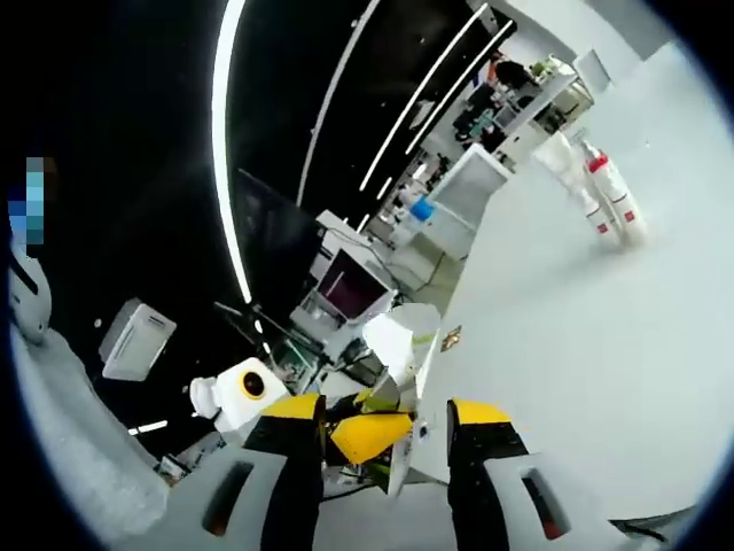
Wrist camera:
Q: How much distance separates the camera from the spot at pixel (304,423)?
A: 3 in
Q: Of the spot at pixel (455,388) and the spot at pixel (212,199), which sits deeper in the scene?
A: the spot at pixel (212,199)
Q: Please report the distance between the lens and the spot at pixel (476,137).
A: 165 in
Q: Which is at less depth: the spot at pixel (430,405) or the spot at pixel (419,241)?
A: the spot at pixel (430,405)
